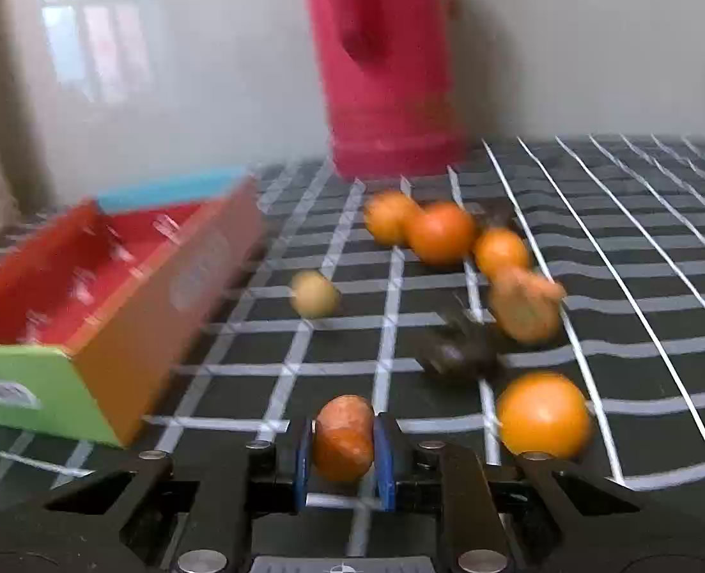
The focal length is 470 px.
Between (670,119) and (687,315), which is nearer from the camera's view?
(687,315)

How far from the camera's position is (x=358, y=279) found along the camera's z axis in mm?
298

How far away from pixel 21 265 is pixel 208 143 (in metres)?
0.365

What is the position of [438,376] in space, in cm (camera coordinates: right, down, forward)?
(3.6, 3.8, 19.8)

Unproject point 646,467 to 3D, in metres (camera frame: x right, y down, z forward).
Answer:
(0.107, 0.064, 0.140)

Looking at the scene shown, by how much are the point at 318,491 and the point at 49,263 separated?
302 millimetres

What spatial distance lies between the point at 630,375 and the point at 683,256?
5.45 inches

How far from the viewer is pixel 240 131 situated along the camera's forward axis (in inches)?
23.73

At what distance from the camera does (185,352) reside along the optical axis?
0.254 metres

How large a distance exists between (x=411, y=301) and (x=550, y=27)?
447 mm

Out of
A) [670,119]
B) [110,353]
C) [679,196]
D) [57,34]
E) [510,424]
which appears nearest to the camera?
[510,424]

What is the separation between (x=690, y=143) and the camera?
491 millimetres

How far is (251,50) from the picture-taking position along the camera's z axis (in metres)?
0.550

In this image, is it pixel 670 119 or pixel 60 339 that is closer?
pixel 60 339

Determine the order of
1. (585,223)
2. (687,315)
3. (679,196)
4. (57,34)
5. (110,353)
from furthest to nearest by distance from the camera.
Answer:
(57,34) > (679,196) > (585,223) > (687,315) > (110,353)

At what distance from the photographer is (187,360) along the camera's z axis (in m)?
0.248

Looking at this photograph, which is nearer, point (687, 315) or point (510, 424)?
point (510, 424)

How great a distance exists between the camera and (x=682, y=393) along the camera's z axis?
16.7cm

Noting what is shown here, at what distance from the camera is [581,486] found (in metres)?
0.075

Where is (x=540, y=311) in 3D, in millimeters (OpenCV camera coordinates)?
(84, 10, 204)

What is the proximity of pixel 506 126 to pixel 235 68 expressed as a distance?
1.156 feet

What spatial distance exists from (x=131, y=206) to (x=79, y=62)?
15.24 inches

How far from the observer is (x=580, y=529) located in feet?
0.196
